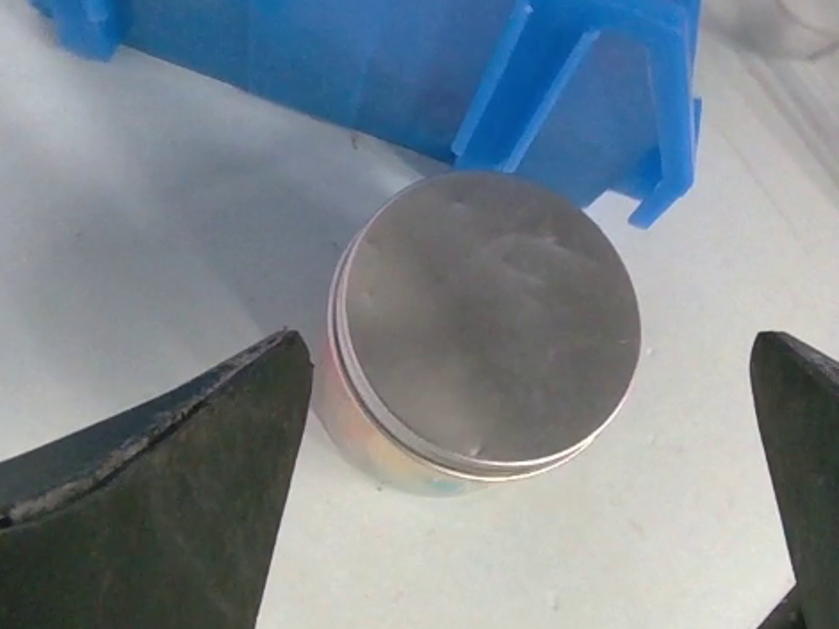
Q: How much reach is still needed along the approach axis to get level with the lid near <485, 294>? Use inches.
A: 1.5 inches ahead.
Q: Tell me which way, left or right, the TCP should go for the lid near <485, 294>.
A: left
